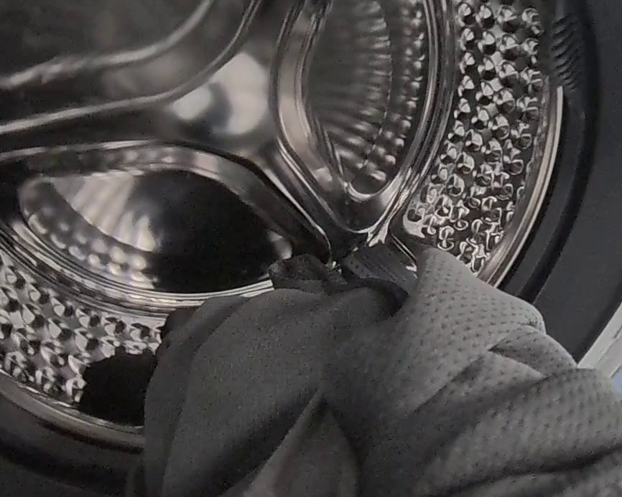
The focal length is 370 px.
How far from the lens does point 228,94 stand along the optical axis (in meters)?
0.297

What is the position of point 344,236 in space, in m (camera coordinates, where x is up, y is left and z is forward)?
(0.014, -0.040, 0.452)

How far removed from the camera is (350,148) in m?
0.399

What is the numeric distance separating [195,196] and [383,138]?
218mm

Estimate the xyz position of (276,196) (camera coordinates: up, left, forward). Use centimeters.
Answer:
(5.2, 3.5, 37.9)

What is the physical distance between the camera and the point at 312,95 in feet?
1.073

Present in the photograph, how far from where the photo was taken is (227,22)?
0.259 meters

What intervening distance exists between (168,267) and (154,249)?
0.089ft

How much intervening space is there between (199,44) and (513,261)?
28.4cm

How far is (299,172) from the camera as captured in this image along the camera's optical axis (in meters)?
0.373

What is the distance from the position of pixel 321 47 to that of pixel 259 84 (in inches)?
2.65

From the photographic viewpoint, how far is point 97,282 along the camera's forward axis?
0.360m

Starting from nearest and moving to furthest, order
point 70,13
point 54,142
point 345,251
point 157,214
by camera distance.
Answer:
point 70,13 → point 54,142 → point 157,214 → point 345,251

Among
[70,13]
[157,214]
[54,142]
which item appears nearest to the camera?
[70,13]

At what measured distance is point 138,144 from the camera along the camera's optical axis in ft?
0.997

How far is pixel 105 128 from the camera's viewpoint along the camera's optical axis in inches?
11.32

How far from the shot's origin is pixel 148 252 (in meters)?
0.381

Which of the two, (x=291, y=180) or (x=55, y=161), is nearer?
(x=55, y=161)

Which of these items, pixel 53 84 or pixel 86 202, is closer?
pixel 53 84

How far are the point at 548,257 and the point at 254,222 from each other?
287 mm

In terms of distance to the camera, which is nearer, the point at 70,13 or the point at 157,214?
the point at 70,13

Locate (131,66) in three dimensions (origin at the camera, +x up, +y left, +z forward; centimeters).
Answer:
(13.7, 14.7, 26.2)

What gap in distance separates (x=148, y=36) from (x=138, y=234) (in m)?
0.191
